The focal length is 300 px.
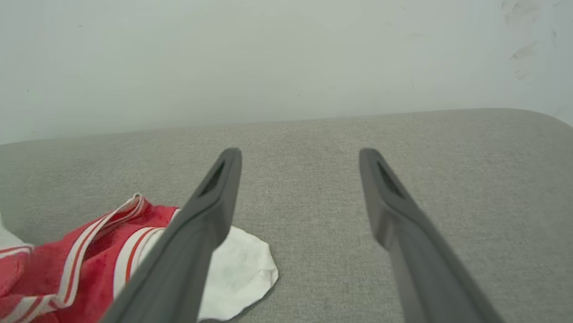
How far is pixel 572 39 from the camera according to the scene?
50.7 cm

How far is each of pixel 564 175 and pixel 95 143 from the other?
649 millimetres

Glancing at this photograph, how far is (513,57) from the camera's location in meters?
0.536

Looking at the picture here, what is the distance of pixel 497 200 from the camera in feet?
0.935

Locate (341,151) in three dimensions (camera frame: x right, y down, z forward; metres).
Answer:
(0.069, -0.013, 0.373)

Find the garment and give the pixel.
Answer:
[60,276]

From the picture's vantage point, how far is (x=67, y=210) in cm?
35.0

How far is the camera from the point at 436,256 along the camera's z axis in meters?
0.069

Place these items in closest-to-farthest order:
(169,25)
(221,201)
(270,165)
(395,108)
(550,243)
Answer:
(221,201), (550,243), (270,165), (169,25), (395,108)

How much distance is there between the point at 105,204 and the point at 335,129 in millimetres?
306

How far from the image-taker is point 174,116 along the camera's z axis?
67.2cm

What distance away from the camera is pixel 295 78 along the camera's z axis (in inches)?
23.46

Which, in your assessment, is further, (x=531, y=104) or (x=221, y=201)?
(x=531, y=104)

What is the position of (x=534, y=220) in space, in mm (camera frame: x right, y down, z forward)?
(227, 55, 263)

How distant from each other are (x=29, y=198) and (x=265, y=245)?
0.334 meters

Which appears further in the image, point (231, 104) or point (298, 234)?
point (231, 104)

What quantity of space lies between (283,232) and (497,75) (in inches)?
21.94

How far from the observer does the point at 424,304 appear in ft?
0.209
